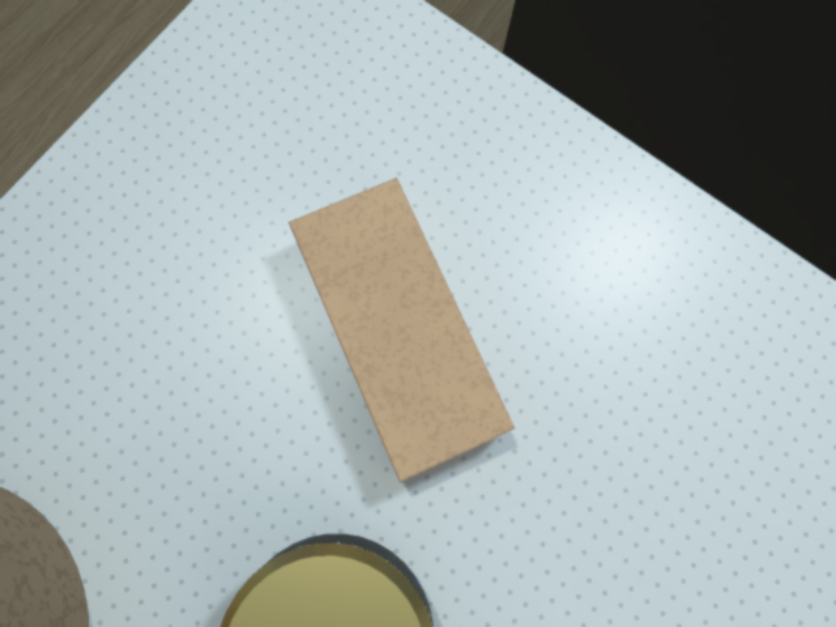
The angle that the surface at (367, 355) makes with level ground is 0 deg.
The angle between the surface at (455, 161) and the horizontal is 0 deg.
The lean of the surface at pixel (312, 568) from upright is 90 deg.
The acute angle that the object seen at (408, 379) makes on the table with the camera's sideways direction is 66 deg.
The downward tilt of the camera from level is 78 deg.
